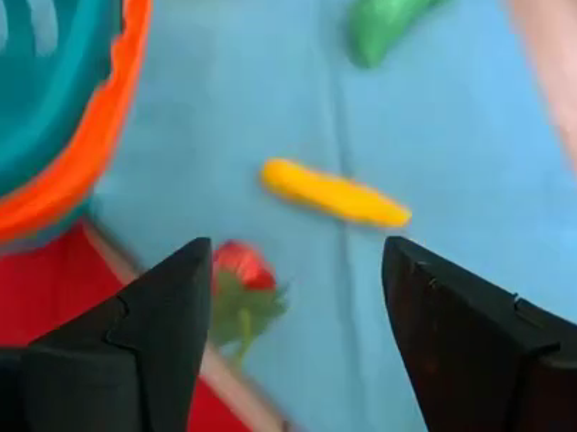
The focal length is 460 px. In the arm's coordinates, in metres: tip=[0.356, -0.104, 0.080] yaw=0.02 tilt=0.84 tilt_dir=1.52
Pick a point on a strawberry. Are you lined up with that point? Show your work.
Strawberry: pixel (239, 276)
Going straight down, the gripper lands at: (259, 323)
Error right in the image ≈ -0.009 m
Error up in the image ≈ 0.014 m
Image right, in the arm's axes = (cos(yaw), sin(yaw)) = (cos(0.02), sin(0.02)) = (1.000, 0.020)
Image up, in the arm's axes = (-sin(yaw), cos(yaw)) = (-0.020, 1.000)
Move = error right · image right + error up · image up = -0.009 · (1.000, 0.020) + 0.014 · (-0.020, 1.000) = (-0.009, 0.014) m
Target = tip + move = (0.356, -0.104) + (-0.009, 0.014) = (0.347, -0.090) m
Distance to move = √((-0.009)² + 0.014²) = 0.017 m
Lined up (within 0.02 m)? 0.017 < 0.02, so yes
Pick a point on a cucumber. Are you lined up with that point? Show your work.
Cucumber: pixel (401, 2)
Going straight down, the gripper lands at: (259, 323)
Error right in the image ≈ 0.074 m
Error up in the image ≈ 0.159 m
Image right, in the arm's axes = (cos(yaw), sin(yaw)) = (cos(0.02), sin(0.02)) = (1.000, 0.020)
Image up, in the arm's axes = (-sin(yaw), cos(yaw)) = (-0.020, 1.000)
Move = error right · image right + error up · image up = 0.074 · (1.000, 0.020) + 0.159 · (-0.020, 1.000) = (0.071, 0.160) m
Target = tip + move = (0.356, -0.104) + (0.071, 0.160) = (0.427, 0.056) m
Distance to move = √(0.071² + 0.160²) = 0.175 m
Lined up (within 0.02 m)? 0.175 ≥ 0.02, so no
